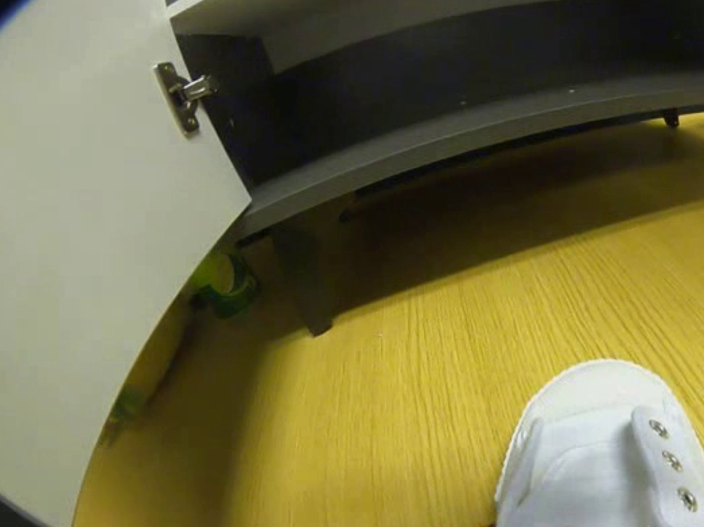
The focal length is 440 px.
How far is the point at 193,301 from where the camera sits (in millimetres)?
515

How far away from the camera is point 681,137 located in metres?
0.40

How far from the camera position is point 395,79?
0.51 m

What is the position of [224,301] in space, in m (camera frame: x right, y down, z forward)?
(-0.134, 0.038, 0.431)

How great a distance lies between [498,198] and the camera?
42.1 centimetres

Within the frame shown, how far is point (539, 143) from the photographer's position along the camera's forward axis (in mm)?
531

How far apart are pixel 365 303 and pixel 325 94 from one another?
1.118 feet

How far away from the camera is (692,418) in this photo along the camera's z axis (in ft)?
0.45

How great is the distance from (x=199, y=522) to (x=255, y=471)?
6.2 cm

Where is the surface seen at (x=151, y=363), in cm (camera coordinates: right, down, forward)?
(-21.5, 9.9, 40.0)

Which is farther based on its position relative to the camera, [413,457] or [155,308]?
[413,457]

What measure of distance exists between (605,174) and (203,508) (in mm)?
488

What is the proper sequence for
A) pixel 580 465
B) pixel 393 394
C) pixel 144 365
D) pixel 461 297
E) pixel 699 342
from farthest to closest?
pixel 144 365 > pixel 461 297 > pixel 393 394 > pixel 699 342 > pixel 580 465

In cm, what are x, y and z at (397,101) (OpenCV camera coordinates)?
(4.1, -23.4, 51.5)

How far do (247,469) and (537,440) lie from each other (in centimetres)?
20.5

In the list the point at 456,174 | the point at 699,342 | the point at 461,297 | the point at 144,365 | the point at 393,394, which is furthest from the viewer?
the point at 456,174

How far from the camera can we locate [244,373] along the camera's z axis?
0.35 meters

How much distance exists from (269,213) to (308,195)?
29 mm

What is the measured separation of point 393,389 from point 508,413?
0.08 metres

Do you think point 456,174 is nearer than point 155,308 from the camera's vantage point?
No

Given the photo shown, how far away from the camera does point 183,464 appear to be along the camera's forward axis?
286 mm

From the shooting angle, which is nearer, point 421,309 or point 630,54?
point 421,309

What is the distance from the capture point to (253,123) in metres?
0.42
